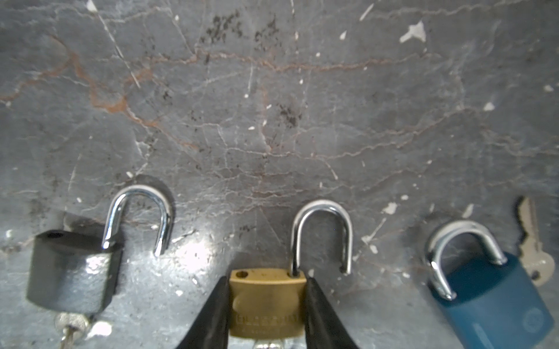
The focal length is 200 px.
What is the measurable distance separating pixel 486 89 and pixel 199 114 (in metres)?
0.128

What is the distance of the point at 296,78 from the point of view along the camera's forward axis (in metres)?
0.086

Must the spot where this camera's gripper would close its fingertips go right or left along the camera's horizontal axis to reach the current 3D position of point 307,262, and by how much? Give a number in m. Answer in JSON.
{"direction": "right", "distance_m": 0.021}

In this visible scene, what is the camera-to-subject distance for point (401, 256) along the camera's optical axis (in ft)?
0.314

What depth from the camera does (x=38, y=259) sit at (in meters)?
0.082

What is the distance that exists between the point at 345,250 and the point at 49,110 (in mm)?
149

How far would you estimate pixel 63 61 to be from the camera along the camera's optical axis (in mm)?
85

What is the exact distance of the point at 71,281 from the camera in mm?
84

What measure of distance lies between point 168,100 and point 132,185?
0.039 meters

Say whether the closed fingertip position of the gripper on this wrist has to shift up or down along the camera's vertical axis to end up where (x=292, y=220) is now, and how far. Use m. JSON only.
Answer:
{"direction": "up", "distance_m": 0.030}

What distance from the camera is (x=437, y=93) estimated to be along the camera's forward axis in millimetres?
87

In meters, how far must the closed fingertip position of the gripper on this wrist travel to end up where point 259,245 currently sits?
0.019

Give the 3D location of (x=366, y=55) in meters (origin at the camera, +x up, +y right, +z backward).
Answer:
(0.049, 0.044, -0.085)

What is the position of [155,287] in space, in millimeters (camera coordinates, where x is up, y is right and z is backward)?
(-52, -55, -97)

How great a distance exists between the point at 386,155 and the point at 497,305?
0.245 ft

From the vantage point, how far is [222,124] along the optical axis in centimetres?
8.8

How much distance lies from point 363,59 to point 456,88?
0.143 ft

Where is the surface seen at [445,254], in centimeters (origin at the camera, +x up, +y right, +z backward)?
(-3.7, 8.8, -9.6)

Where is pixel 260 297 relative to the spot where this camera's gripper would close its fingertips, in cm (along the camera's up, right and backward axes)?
(0.1, -0.2, 1.0)

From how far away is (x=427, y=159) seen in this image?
90mm

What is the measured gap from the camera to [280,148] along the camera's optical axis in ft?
0.294

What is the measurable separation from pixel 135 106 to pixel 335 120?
90 millimetres
